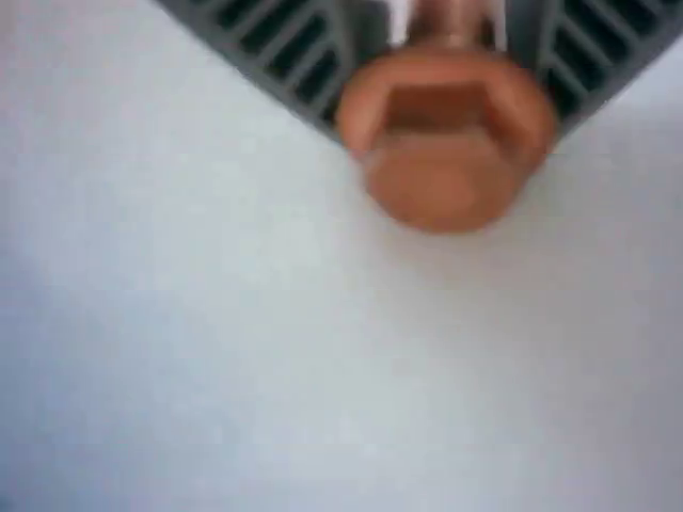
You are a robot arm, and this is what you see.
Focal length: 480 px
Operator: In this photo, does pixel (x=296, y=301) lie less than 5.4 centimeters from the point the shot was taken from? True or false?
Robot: False.
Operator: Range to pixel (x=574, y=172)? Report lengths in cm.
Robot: It's 12 centimeters away.
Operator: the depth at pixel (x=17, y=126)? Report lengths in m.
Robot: It's about 0.10 meters away.
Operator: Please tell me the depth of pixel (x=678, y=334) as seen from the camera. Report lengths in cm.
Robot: The camera is 15 centimeters from pixel (x=678, y=334).
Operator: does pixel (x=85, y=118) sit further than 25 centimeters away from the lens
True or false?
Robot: False.
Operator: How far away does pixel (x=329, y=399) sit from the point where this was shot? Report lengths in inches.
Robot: 6 inches.
